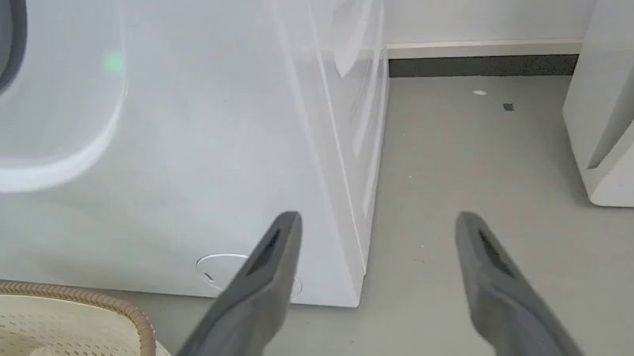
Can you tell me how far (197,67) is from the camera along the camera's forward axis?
22.9 cm

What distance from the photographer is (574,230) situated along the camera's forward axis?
0.481 metres

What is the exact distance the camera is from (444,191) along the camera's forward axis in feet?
1.885

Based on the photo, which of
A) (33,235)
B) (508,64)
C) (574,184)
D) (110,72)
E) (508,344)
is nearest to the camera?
(508,344)

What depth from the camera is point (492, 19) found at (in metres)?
0.679

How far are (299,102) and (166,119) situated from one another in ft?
0.296

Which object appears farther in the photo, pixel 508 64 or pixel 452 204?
pixel 508 64

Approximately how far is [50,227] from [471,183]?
52.7cm

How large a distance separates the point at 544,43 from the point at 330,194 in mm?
612

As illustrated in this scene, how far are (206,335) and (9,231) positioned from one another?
0.487 meters

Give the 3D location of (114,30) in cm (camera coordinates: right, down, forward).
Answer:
(-11.6, -8.6, 24.6)

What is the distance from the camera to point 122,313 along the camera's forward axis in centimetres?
36.0

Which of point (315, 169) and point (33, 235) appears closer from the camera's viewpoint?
point (315, 169)

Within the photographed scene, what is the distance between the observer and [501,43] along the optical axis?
70.4 cm

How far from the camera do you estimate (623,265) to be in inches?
17.01

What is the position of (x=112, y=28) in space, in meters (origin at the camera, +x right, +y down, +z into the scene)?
(-0.117, -0.086, 0.246)

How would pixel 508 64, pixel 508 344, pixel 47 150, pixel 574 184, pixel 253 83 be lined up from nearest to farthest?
1. pixel 508 344
2. pixel 253 83
3. pixel 47 150
4. pixel 574 184
5. pixel 508 64

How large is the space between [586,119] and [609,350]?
303 millimetres

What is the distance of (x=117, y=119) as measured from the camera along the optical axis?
275mm

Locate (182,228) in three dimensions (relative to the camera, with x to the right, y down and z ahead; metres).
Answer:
(-0.121, 0.047, 0.371)

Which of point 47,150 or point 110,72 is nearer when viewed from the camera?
point 110,72

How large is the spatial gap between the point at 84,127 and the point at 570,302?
521 millimetres

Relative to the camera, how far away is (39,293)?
0.399 meters
